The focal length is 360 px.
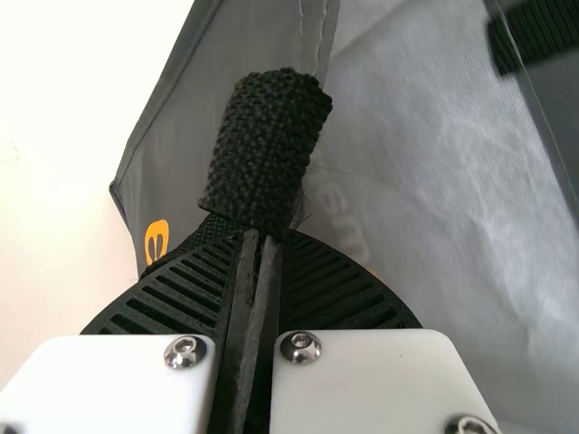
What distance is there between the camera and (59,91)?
0.41 m

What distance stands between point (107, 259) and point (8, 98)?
0.665 feet

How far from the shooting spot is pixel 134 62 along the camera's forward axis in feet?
1.51

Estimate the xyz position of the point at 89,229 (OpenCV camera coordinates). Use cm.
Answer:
(-22.4, 1.4, 39.2)

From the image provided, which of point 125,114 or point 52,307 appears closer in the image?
point 52,307

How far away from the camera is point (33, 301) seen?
1.156 feet

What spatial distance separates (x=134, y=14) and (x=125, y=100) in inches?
4.89

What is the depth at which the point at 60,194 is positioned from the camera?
1.264 feet

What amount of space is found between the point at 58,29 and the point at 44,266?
28.3 centimetres

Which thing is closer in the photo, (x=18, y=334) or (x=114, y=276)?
(x=18, y=334)

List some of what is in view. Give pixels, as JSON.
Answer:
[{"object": "strap", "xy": [269, 150]}]

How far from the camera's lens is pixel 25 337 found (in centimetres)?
34.3

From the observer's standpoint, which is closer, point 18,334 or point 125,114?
point 18,334

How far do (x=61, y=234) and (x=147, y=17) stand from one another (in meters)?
0.29

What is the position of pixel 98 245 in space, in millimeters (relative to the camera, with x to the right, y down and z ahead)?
(-214, 32, 394)

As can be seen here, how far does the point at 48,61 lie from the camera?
40.8 cm

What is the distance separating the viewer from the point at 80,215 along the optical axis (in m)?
0.39

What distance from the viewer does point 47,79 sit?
0.40 m
